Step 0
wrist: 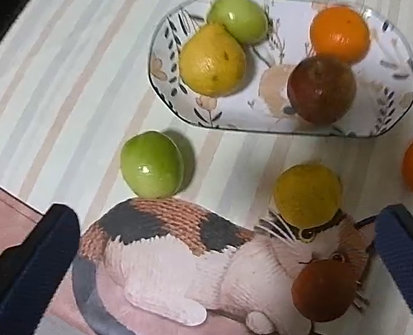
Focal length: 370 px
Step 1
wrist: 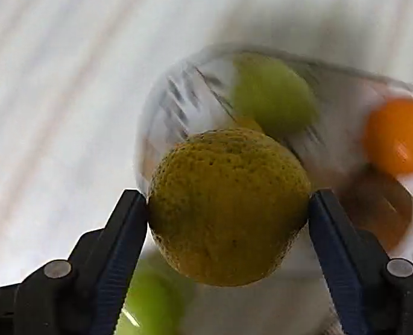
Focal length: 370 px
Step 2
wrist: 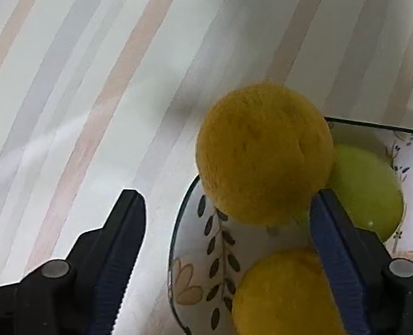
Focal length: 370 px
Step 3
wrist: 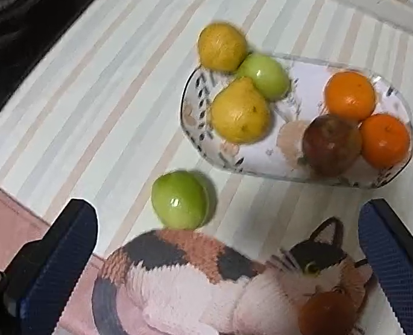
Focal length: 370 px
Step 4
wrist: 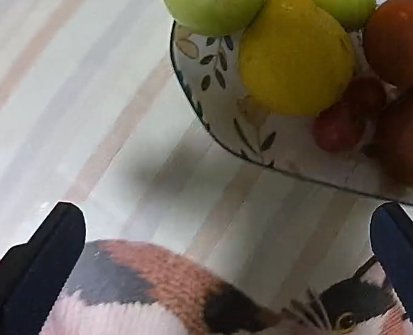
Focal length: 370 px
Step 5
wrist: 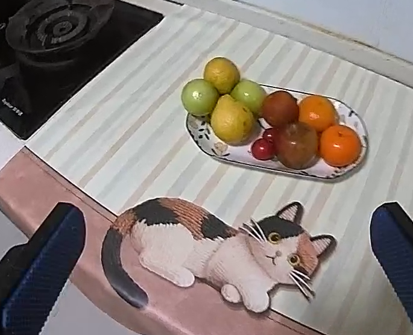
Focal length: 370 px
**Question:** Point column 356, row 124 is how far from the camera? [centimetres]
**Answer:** 53.4 centimeters

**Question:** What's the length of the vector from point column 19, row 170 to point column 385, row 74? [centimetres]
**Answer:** 66.3 centimeters

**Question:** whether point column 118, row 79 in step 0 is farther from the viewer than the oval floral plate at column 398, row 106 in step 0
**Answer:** yes

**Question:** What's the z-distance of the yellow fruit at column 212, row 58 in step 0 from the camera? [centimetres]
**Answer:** 30.4 centimeters

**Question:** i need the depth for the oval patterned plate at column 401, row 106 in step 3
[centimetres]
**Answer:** 40.1 centimeters

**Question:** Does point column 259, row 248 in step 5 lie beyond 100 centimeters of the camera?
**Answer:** no

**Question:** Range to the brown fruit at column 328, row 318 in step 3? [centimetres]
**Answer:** 30.0 centimeters

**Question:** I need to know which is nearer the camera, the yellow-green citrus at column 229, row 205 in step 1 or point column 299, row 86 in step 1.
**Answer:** the yellow-green citrus at column 229, row 205 in step 1

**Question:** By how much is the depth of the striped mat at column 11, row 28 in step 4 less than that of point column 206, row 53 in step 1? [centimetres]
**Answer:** 4.3 centimeters

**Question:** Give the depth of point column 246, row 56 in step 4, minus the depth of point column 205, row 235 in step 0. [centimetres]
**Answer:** -16.1 centimeters

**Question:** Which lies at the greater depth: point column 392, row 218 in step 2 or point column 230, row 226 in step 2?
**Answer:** point column 230, row 226 in step 2

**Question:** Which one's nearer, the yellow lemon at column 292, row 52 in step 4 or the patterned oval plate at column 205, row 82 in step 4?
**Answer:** the yellow lemon

